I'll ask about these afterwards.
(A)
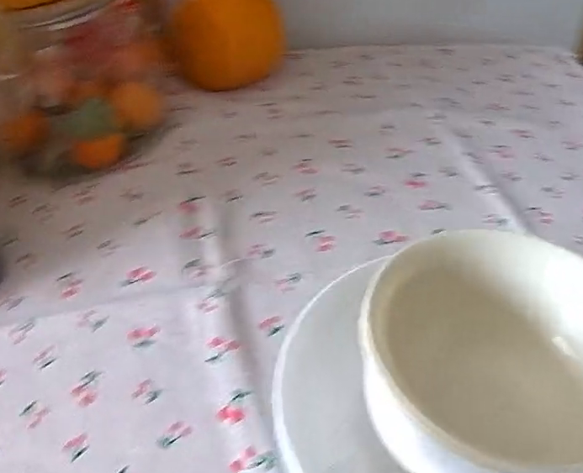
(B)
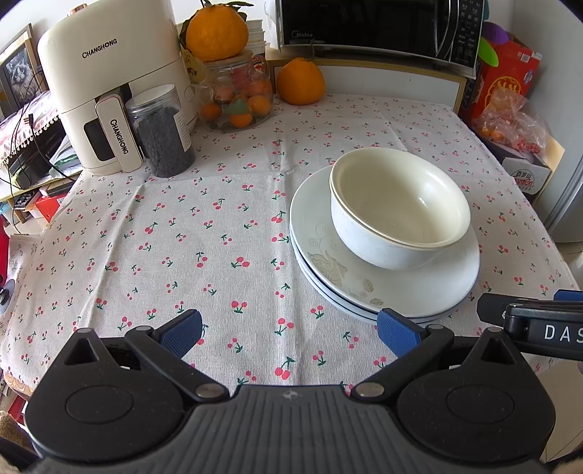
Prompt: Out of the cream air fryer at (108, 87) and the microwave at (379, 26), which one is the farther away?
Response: The microwave.

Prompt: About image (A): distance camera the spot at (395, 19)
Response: About 580 millimetres.

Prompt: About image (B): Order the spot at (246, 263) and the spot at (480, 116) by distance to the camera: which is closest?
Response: The spot at (246, 263).

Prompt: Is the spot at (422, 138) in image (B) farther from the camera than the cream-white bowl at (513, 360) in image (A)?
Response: Yes.

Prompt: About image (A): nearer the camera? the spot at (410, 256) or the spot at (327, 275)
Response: The spot at (410, 256).

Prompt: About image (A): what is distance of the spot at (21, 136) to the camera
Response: About 398 millimetres.

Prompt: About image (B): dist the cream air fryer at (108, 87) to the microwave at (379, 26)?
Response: About 490 millimetres.

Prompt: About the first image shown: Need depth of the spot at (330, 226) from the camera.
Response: About 369 millimetres.

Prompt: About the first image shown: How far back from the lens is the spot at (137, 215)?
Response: About 378 millimetres.

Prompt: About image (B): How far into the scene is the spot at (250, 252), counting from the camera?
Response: About 259 millimetres.

